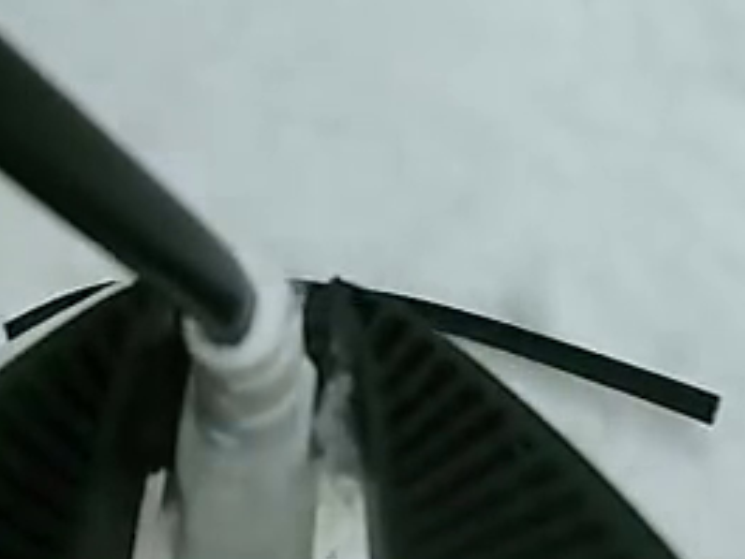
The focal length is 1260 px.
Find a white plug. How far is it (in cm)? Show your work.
Location: (234, 512)
Endpoints: (177, 437), (322, 457)
Span in pixels = √((322 - 177)² + (457 - 437)²) = 146 px
True span ≈ 1.4 cm
Distance = focal length · true span / span in pixels = 1260 · 1.4 / 146 = 12.1 cm
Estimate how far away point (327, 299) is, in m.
0.13
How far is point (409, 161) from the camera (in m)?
0.24
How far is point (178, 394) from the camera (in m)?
0.13
